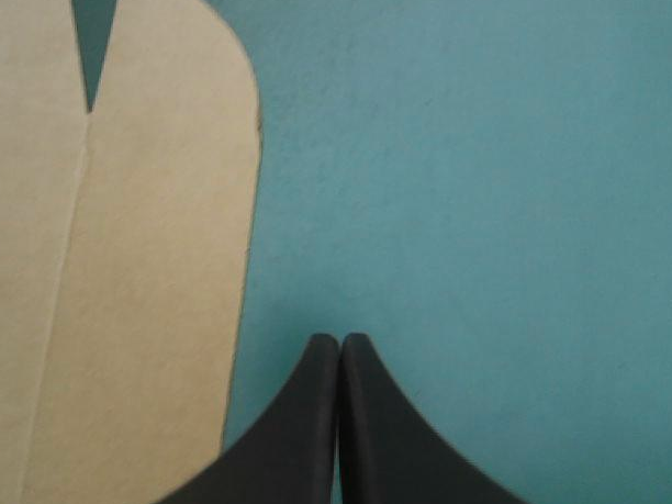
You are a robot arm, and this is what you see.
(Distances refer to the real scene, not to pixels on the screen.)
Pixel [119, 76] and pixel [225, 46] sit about 0.066 meters from each other.
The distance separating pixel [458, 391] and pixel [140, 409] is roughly 0.175 meters.
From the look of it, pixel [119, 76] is 0.324 meters from the camera.
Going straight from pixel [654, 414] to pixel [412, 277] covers 0.157 meters.
